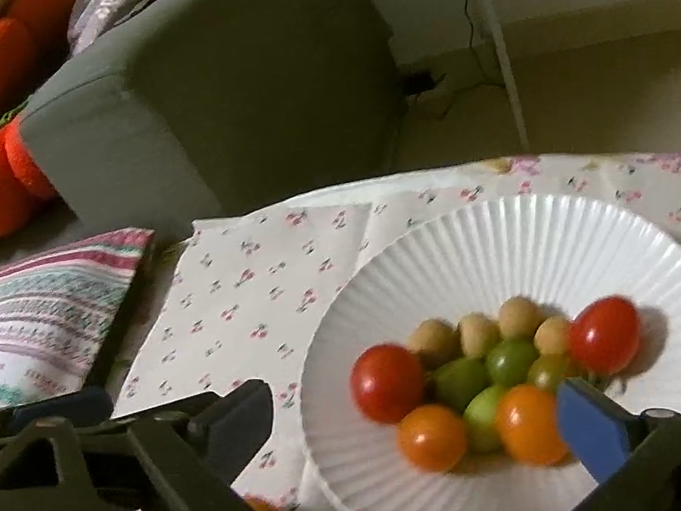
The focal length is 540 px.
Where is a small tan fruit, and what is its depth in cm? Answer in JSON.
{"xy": [476, 330], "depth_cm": 28.0}
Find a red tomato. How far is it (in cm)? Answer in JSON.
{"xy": [388, 379], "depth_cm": 24.6}
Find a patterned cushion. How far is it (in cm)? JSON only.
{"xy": [17, 337], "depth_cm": 37.0}
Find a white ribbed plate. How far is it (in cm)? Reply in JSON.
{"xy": [569, 251], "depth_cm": 29.6}
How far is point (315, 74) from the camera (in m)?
0.693
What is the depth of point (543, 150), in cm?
98.0
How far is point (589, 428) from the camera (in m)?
0.107
